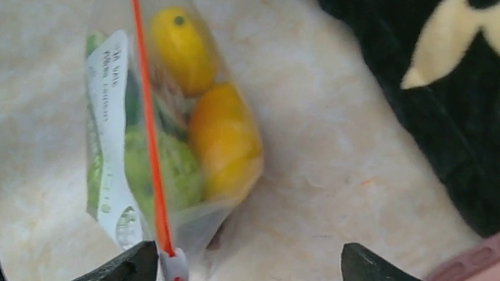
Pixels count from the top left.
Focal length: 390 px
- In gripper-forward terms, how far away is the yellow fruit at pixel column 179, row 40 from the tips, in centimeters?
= 19
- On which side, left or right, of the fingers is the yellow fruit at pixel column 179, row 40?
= left
